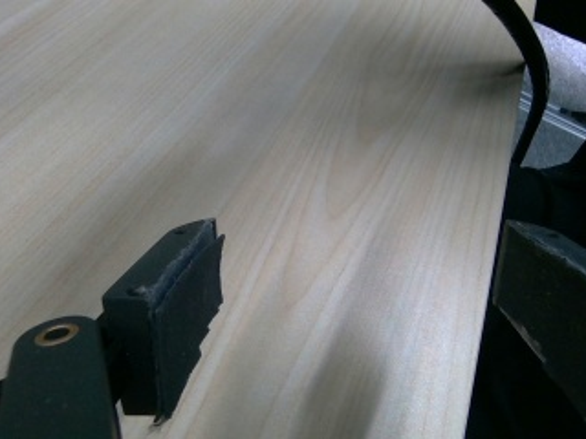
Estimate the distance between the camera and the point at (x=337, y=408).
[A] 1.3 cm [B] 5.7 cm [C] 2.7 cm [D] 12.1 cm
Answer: D
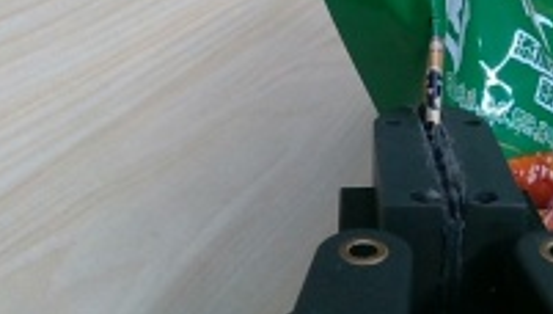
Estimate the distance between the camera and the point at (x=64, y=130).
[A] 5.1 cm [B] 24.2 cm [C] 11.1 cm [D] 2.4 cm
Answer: B
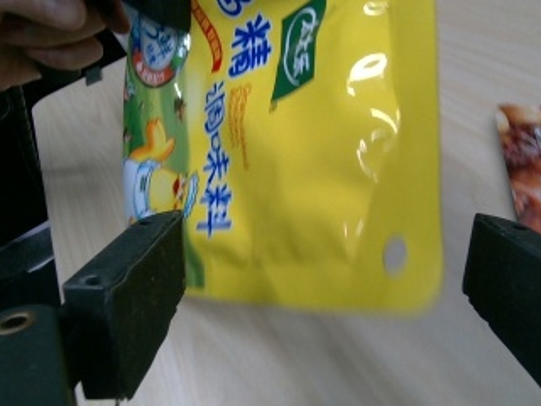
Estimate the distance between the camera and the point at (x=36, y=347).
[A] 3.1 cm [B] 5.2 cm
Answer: B
